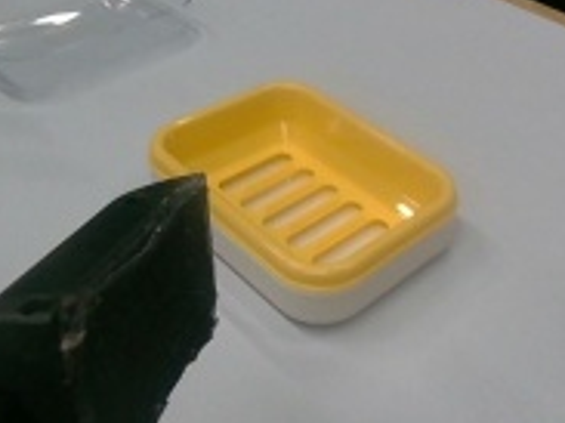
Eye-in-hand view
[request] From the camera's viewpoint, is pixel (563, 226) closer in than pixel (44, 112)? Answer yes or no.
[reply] Yes
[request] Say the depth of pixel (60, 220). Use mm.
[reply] About 341 millimeters from the camera.
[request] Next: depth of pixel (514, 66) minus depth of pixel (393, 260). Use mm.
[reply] 173 millimeters more distance.
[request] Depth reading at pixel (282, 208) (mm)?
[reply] Close to 323 millimeters.
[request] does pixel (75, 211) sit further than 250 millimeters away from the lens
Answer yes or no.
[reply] Yes
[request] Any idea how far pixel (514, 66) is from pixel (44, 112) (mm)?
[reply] Estimated: 296 millimeters.
